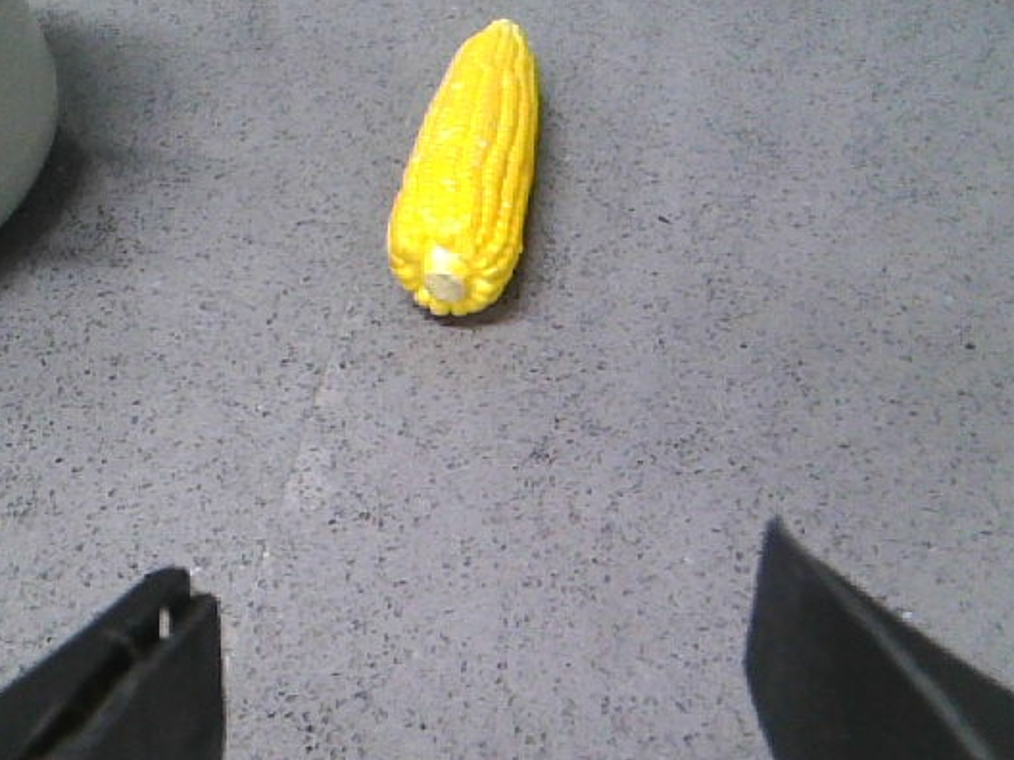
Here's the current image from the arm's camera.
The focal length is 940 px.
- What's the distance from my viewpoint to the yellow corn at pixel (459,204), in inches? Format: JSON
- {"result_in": 13.5}
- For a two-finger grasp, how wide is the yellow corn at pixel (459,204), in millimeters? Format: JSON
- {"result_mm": 50}
